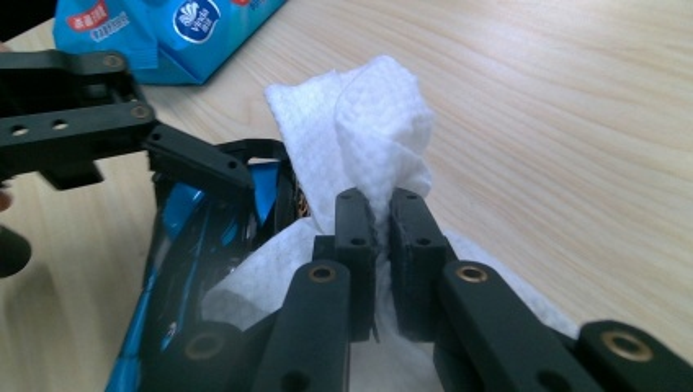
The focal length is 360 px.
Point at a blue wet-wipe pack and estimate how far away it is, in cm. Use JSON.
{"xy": [177, 36], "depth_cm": 23.2}
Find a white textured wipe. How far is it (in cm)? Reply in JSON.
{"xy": [355, 118], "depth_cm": 9.0}
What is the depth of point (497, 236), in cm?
14.6
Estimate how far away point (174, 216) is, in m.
0.150
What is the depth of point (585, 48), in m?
0.196
